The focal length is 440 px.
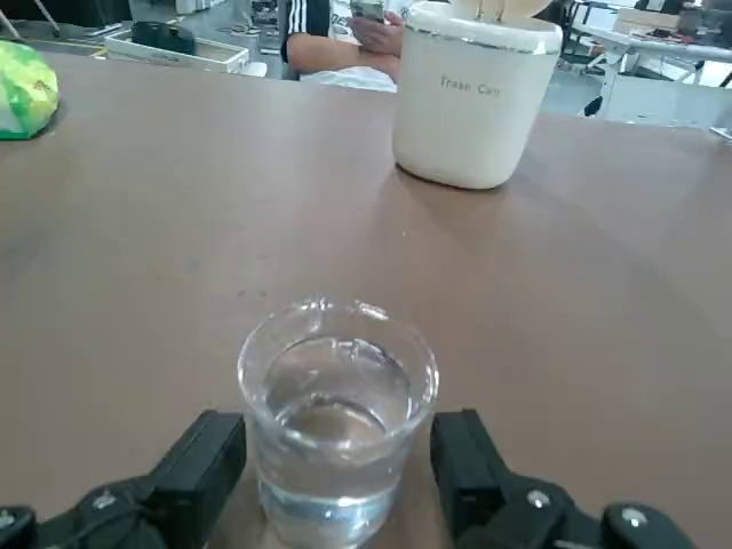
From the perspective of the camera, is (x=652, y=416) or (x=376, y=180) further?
(x=376, y=180)

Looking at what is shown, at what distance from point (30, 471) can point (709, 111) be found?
2.907 m

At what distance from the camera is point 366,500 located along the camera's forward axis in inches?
5.44

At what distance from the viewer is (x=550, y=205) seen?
0.407 meters

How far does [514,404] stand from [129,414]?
17.5cm

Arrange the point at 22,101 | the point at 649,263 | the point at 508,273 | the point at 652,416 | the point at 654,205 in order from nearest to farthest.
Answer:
the point at 652,416
the point at 508,273
the point at 649,263
the point at 22,101
the point at 654,205

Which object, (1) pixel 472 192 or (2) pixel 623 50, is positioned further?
(2) pixel 623 50

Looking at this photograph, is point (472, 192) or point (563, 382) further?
point (472, 192)

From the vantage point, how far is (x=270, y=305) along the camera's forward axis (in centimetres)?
25.2

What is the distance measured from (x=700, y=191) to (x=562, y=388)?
0.400m

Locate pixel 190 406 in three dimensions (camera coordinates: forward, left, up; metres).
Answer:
(0.194, 0.079, -0.056)

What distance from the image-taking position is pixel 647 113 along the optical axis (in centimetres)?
220.1

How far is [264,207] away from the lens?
34.2 cm

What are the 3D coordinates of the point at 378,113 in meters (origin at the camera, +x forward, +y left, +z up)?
(0.570, -0.011, 0.214)

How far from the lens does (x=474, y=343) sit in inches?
9.73

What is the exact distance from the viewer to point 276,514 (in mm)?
148

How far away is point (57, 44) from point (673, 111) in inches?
165.18

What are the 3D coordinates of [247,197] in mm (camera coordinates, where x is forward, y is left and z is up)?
(352, 97, 65)

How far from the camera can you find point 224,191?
356 millimetres

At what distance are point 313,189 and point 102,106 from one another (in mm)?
285

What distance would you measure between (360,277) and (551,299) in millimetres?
126

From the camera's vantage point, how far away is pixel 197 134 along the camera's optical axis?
1.460 feet

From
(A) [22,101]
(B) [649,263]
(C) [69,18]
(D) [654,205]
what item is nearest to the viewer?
(B) [649,263]
